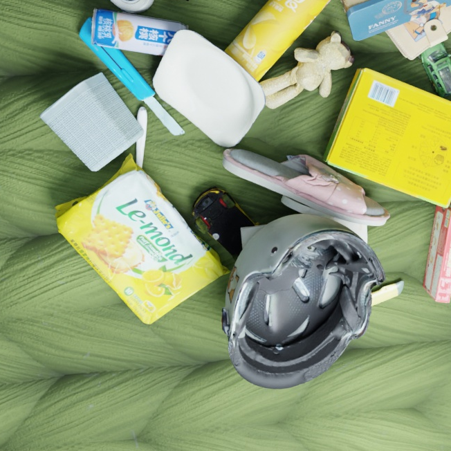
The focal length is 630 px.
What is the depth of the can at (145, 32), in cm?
93.5
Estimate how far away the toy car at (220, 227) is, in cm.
101.7
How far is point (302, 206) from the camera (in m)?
0.990
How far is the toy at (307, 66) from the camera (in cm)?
97.3
